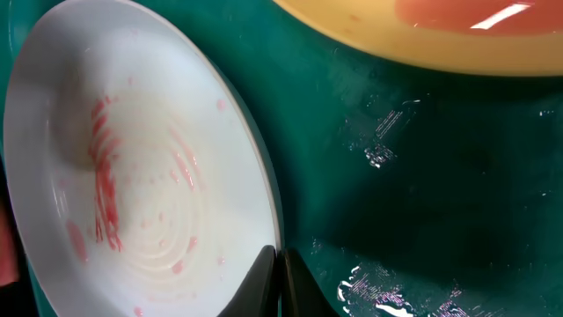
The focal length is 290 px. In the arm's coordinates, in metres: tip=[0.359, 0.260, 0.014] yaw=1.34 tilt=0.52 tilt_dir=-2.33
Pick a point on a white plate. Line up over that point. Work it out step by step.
White plate: pixel (139, 185)
Going straight down, the gripper lands at: (300, 239)
Offset right in the picture ≈ -0.095 m
Offset up in the picture ≈ 0.010 m
Picture right, in the arm's axes = (cos(yaw), sin(yaw)) = (cos(1.34), sin(1.34)) = (0.229, 0.973)
Picture up, in the arm's axes = (-sin(yaw), cos(yaw)) = (-0.973, 0.229)
Move = offset right × picture right + offset up × picture up = -0.095 × (0.229, 0.973) + 0.010 × (-0.973, 0.229) = (-0.031, -0.090) m
Target = tip + move = (0.359, 0.260) + (-0.031, -0.090) = (0.328, 0.170) m
Distance to move = √((-0.031)² + (-0.090)²) = 0.095 m
Lined up before moving (within 0.02 m)? 0.095 ≥ 0.02, so no
